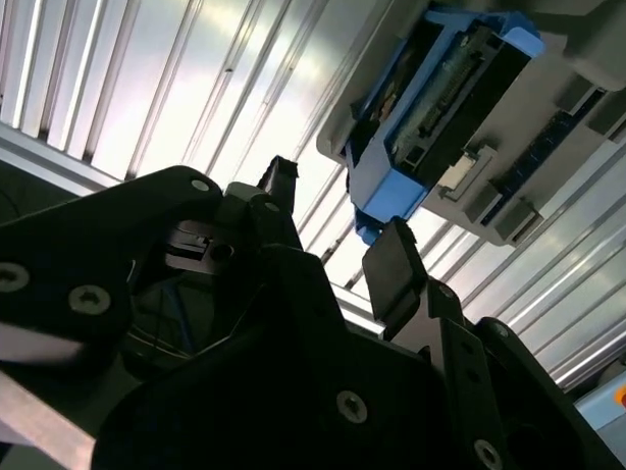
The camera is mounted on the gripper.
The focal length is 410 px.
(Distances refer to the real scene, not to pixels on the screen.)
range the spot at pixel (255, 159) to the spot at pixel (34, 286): 30.3 centimeters
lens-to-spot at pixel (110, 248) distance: 7.7 centimeters
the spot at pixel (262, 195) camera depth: 12.1 centimeters
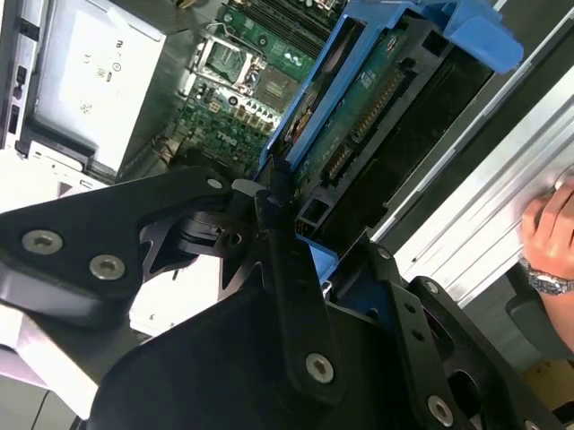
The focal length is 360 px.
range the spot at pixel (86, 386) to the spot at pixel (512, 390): 9.7 centimeters
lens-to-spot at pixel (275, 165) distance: 15.2 centimeters
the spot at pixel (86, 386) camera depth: 6.2 centimeters
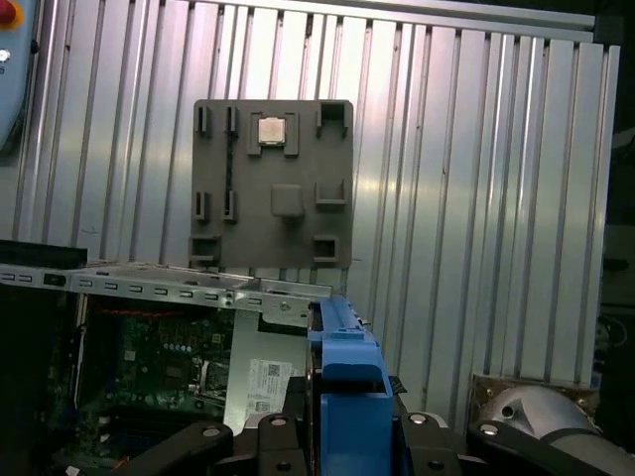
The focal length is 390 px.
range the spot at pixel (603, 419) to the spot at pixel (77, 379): 158.2 centimeters
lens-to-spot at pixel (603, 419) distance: 131.1 centimeters
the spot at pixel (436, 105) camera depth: 52.1 centimeters
